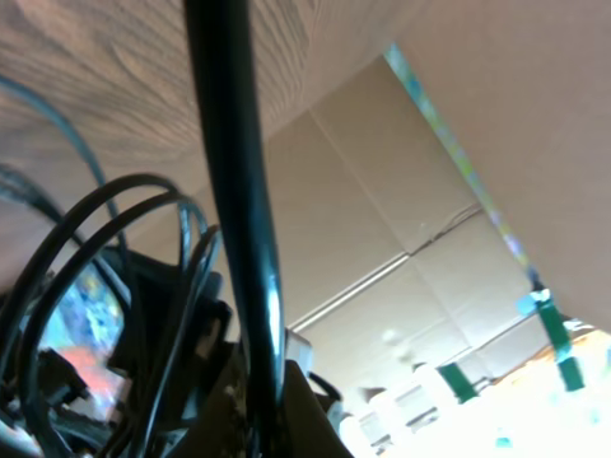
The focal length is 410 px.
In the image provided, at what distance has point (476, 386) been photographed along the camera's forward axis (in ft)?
3.80

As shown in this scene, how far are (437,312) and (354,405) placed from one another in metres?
0.34

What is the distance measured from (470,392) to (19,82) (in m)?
1.26

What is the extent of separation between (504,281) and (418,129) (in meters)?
0.46

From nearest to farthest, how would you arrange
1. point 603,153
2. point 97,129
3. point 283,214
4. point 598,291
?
point 97,129 < point 603,153 < point 598,291 < point 283,214

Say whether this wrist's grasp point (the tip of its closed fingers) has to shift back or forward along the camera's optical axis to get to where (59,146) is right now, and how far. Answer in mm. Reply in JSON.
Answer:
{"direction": "forward", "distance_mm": 134}

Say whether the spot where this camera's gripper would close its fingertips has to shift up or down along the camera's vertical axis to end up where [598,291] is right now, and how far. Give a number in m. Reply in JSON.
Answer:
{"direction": "down", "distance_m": 0.090}

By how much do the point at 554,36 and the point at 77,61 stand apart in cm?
54.3

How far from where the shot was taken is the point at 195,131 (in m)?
0.42

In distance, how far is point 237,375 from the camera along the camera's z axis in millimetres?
78

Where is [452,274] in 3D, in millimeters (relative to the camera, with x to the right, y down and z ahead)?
(378, 117, 1109)

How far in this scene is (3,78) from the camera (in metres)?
0.14

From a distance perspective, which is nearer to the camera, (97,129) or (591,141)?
(97,129)

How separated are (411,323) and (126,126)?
997mm

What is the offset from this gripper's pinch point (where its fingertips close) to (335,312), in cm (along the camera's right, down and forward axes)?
(8.6, 18.6, 101.0)

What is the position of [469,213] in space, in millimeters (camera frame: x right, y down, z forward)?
(413, -41, 1091)

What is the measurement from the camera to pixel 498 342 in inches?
44.94

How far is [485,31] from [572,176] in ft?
0.85

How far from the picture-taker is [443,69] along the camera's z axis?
845mm

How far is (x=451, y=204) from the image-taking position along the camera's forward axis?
1084 millimetres

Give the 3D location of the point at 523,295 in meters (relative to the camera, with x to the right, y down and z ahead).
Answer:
(0.565, 0.174, 1.124)

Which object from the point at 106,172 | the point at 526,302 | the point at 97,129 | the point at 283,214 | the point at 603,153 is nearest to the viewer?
the point at 97,129

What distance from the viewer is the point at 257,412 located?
73mm

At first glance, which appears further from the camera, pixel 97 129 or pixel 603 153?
pixel 603 153

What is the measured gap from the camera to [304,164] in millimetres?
1038

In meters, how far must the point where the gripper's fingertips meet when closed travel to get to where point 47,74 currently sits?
0.15
